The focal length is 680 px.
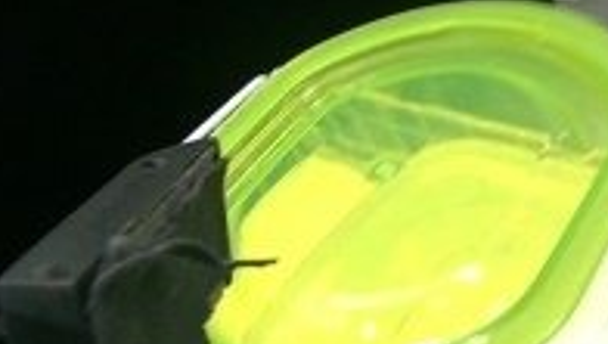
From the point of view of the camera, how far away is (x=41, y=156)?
1127mm

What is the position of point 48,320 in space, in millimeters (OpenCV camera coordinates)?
(-25, 15, 74)

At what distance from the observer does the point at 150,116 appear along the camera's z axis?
1204 mm

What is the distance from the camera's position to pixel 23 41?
1.059 m

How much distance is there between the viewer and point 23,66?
1.070 m

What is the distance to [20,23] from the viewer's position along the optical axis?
1.050 metres

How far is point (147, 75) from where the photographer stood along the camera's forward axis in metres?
1.181

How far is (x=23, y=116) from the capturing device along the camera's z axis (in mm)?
1091

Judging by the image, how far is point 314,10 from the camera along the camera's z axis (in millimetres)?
1327
